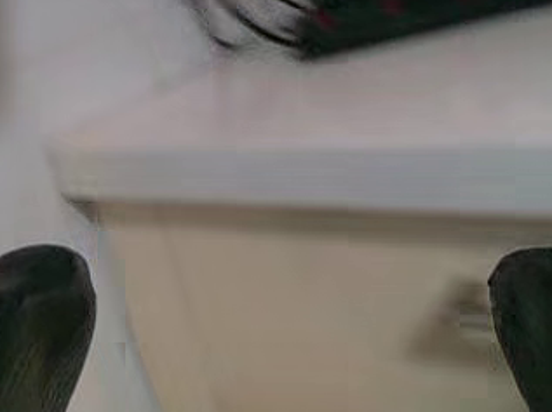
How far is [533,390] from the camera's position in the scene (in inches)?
3.73

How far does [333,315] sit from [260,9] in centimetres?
29.9

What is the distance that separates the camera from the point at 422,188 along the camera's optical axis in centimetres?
34.0

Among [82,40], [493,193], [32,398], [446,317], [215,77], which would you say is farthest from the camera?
[215,77]

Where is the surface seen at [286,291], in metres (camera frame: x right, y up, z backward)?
(0.006, -0.052, -0.431)

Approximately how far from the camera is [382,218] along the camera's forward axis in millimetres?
368

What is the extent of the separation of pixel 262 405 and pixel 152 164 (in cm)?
19.4

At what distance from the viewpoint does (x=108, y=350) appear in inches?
19.15

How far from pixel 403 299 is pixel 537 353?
11.86 inches

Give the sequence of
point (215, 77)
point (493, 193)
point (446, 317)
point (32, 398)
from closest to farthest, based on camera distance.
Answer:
1. point (32, 398)
2. point (493, 193)
3. point (446, 317)
4. point (215, 77)

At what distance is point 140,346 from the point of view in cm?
51.5

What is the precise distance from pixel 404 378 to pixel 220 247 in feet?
0.44

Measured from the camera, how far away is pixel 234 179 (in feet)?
1.30

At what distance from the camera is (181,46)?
21.45 inches

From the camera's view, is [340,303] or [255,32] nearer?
[340,303]

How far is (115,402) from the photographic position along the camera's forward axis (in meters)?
0.50

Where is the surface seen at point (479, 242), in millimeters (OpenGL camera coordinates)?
(98, -18, -347)

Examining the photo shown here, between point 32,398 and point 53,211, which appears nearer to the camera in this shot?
point 32,398

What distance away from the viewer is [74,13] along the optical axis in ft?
1.48

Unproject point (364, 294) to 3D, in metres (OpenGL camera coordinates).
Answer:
(0.049, -0.050, -0.402)

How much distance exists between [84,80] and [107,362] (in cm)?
19.4

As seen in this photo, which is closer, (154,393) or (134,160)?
(134,160)

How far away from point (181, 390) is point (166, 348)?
39mm
